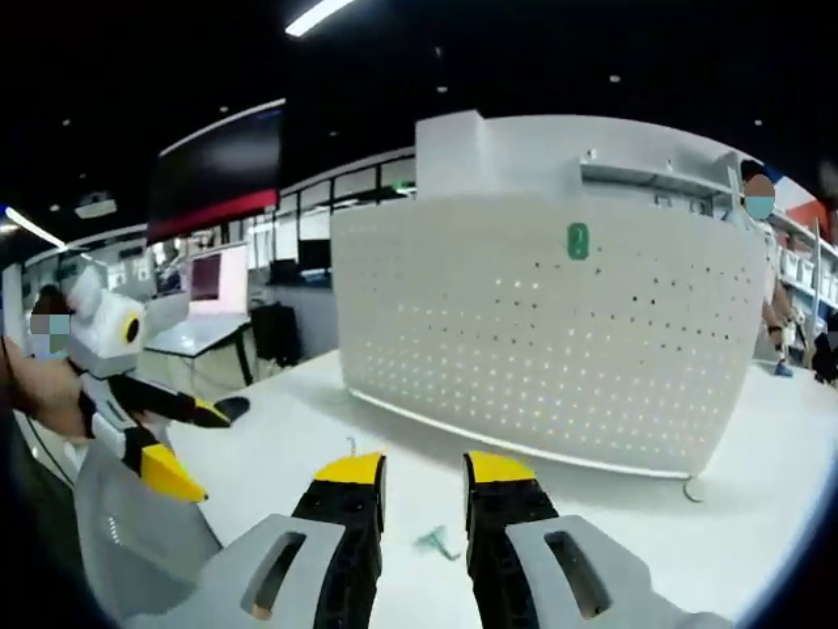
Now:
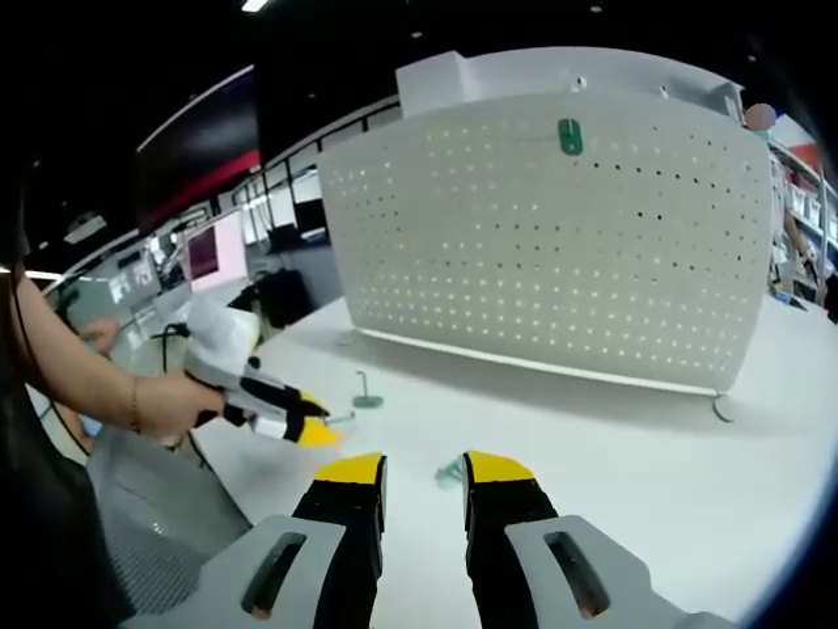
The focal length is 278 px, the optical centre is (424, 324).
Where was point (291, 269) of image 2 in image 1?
[286, 304]
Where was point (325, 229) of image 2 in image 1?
[325, 275]
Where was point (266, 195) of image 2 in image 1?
[272, 223]
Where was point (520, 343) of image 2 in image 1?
[504, 426]
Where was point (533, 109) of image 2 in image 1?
[547, 207]
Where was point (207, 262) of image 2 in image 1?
[208, 288]
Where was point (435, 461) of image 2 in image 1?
[416, 531]
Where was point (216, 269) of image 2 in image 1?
[216, 297]
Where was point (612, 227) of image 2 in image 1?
[604, 328]
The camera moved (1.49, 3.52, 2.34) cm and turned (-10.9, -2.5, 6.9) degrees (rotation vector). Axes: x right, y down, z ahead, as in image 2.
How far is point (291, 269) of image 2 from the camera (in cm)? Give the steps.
Same point in image 1: (286, 304)
Lens distortion: too large to triangulate
Depth ≈ 250.9 cm
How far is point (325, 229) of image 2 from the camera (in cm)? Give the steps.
Same point in image 1: (325, 275)
Lens distortion: too large to triangulate
Depth ≈ 281.0 cm
